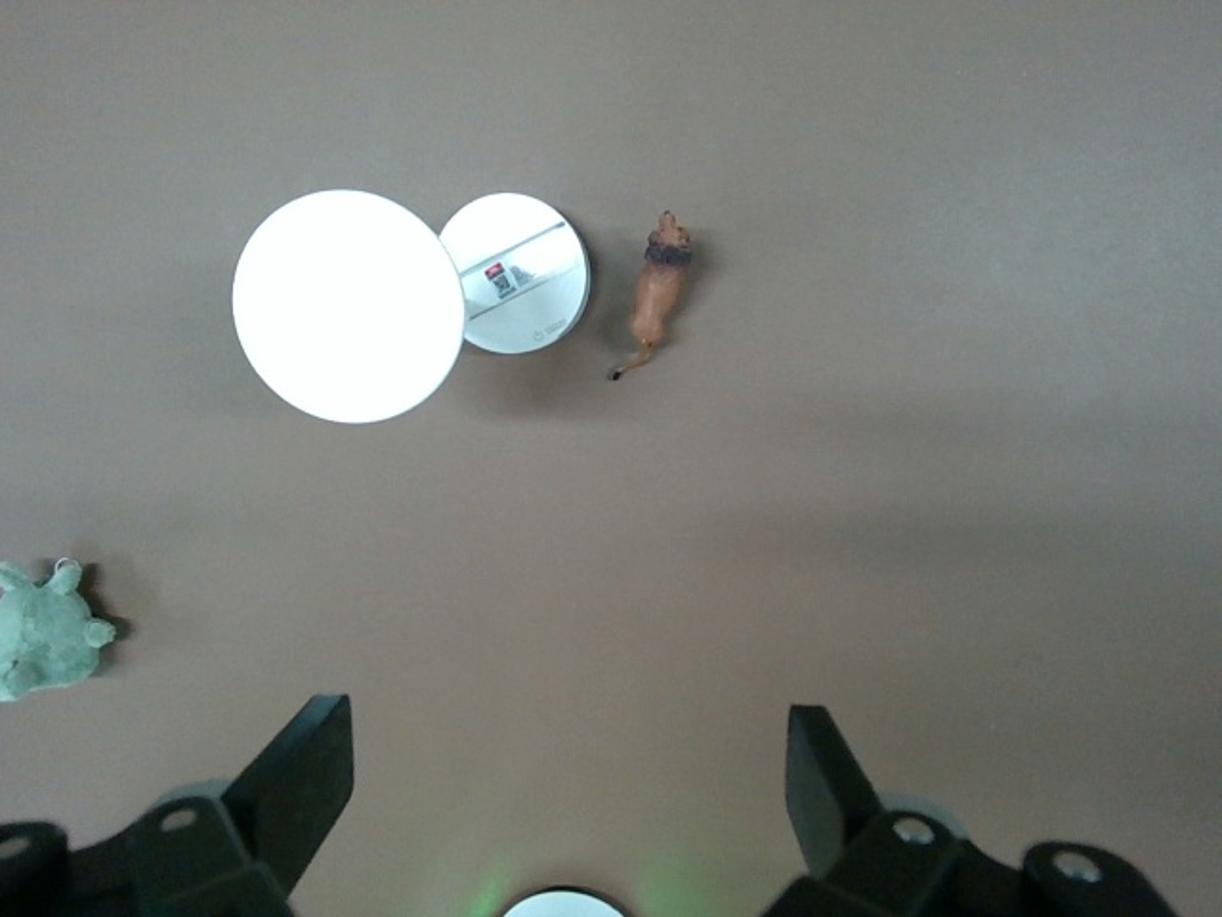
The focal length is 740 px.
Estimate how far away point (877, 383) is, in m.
0.589
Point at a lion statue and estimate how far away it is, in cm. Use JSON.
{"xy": [661, 298], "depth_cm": 53.3}
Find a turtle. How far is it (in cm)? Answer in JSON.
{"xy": [44, 633], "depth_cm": 63.6}
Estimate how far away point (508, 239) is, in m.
0.554
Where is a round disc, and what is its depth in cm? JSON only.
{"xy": [344, 306], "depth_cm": 37.8}
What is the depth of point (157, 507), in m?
0.648
